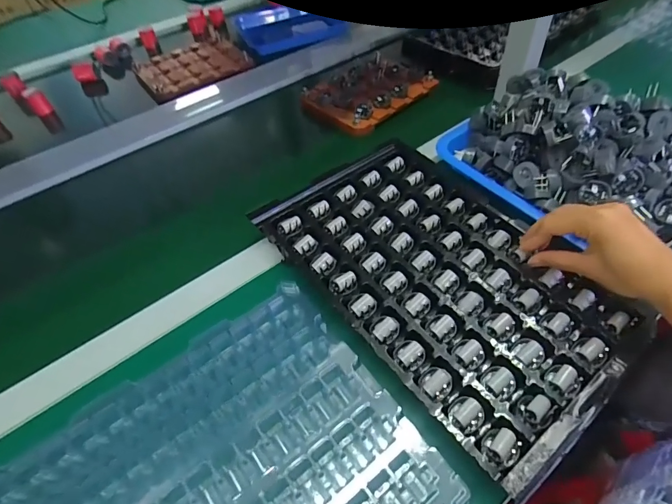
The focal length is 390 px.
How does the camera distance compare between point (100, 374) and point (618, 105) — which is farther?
point (618, 105)

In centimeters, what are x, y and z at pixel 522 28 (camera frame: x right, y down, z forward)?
(24.6, -29.4, 50.2)

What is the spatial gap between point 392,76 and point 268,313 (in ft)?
1.557

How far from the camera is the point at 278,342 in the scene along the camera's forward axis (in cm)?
35.8

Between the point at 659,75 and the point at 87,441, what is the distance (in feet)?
2.971

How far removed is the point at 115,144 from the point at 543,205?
681mm

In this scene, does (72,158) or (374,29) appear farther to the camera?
(374,29)

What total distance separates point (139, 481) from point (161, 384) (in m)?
0.071

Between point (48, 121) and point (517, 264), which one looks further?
point (48, 121)

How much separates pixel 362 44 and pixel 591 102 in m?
0.499

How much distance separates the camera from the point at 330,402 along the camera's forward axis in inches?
12.59

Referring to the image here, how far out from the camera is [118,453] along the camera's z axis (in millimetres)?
318

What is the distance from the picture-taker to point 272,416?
0.320 metres

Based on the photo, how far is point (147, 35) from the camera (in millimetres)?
839

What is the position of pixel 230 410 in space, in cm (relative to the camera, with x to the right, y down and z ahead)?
(-8.5, 13.0, 32.8)

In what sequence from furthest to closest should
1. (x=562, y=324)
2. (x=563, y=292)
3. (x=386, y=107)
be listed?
1. (x=386, y=107)
2. (x=563, y=292)
3. (x=562, y=324)

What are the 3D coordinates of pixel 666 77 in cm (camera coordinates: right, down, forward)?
(54.7, -28.8, 61.7)

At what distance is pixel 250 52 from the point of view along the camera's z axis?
30.59 inches

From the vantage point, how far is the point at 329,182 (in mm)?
467

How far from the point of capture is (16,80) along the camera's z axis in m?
0.736

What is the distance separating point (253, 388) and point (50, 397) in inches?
7.28

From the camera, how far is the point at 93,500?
0.298 m

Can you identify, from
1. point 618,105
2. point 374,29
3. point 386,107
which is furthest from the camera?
point 374,29
